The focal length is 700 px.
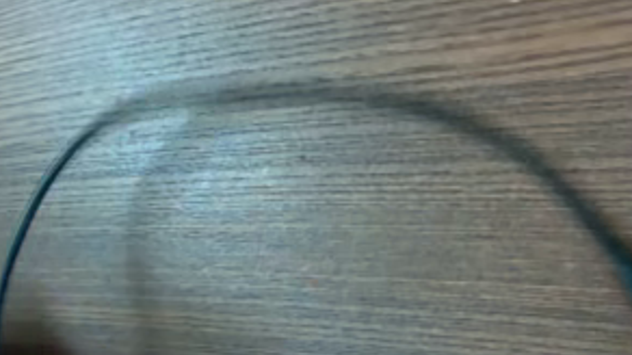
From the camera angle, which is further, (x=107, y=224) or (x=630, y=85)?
(x=107, y=224)

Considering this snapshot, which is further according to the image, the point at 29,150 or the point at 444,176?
the point at 29,150

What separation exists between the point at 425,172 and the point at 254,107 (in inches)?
2.14

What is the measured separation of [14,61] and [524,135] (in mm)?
179

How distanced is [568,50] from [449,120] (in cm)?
3.2

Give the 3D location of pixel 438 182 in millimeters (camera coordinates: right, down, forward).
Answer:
(31, 1, 187)

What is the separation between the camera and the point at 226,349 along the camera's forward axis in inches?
8.50

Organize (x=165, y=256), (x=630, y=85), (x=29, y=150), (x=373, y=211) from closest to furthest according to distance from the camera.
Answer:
(x=630, y=85) → (x=373, y=211) → (x=165, y=256) → (x=29, y=150)

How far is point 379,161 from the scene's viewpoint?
0.194 metres

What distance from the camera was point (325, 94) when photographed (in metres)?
0.199

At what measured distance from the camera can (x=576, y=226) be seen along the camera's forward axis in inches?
6.87

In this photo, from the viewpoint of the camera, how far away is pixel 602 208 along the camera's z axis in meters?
0.172

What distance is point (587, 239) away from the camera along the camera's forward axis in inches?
6.83

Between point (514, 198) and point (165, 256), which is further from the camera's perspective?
point (165, 256)

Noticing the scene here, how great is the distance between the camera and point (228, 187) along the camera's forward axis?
21.3cm

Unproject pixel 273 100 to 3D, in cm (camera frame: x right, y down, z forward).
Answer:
(-1.3, -2.2, 20.6)

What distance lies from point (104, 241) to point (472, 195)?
0.123 m

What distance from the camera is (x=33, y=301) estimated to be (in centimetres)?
24.9

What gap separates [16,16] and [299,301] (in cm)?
14.7

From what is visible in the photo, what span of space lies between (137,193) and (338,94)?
3.03 inches

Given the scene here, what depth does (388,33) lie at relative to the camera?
0.626 feet

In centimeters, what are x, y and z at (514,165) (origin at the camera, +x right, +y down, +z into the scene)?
(4.8, -0.3, 18.0)

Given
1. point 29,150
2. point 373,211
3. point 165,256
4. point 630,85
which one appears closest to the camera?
point 630,85
